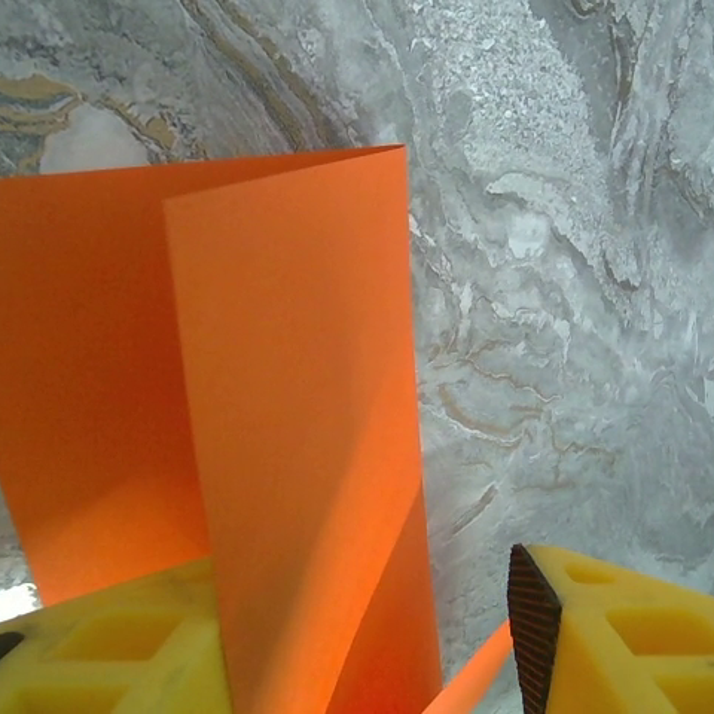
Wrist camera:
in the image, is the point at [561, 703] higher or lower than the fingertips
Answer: The point at [561, 703] is lower in the image.
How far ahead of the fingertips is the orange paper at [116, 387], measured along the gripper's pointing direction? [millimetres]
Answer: 21 millimetres along the approach axis.
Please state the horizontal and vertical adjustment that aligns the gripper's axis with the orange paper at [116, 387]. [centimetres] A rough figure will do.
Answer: To center the orange paper at [116, 387] on the tool axis, the gripper moves 5 centimetres to the left and 2 centimetres up.
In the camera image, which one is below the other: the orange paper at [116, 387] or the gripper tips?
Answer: The gripper tips appear below the orange paper at [116, 387] in the camera image.
